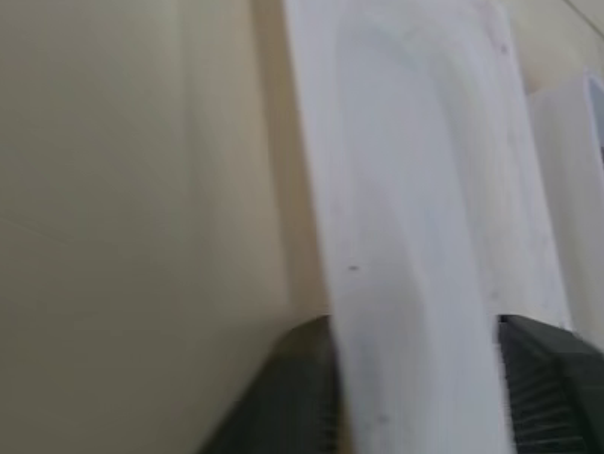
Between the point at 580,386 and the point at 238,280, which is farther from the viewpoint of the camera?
the point at 238,280

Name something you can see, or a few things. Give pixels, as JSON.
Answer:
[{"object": "insert", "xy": [418, 297]}]

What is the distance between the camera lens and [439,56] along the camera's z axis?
0.561 ft

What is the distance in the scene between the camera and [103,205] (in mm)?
91

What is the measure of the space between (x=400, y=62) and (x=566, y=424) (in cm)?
11.4

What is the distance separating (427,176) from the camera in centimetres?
15.5

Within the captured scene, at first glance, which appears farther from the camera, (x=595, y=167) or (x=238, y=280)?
(x=595, y=167)

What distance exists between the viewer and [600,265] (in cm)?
17.1

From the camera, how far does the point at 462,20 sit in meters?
0.180

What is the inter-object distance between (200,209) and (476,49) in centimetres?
11.8

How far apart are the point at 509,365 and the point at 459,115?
3.90 inches

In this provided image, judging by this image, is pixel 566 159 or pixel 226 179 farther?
pixel 566 159

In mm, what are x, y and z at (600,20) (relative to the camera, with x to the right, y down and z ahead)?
(157, -109, 308)

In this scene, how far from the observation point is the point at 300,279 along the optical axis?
0.357 ft

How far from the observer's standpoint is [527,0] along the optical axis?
235mm

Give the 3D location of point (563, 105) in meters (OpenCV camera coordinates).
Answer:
(0.082, -0.038, 0.183)

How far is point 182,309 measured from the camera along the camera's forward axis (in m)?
0.093
